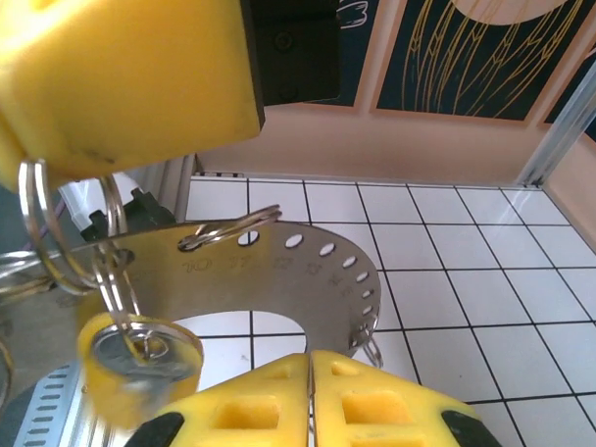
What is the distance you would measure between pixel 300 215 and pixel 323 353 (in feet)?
1.83

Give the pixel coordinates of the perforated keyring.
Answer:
(283, 274)

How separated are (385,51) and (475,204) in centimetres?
32.5

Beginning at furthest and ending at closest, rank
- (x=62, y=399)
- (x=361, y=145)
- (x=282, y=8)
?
(x=361, y=145), (x=62, y=399), (x=282, y=8)

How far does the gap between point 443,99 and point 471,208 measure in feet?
0.68

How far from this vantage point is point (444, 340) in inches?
19.98

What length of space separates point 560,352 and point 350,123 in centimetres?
48.8

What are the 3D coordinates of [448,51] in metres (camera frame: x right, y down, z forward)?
(0.252, -0.288, 0.645)

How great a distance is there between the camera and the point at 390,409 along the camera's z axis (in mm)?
70

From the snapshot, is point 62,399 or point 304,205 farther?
point 304,205

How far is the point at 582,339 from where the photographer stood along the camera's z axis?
1.755ft

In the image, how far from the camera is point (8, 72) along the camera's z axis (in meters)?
0.04

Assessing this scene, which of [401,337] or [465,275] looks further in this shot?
[465,275]

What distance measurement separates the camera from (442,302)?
1.812 feet

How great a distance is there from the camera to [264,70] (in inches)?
4.58

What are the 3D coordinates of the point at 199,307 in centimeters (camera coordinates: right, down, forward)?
(-2.9, 2.5, 11.5)

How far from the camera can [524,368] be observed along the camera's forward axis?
493 mm

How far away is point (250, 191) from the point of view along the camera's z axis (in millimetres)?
671
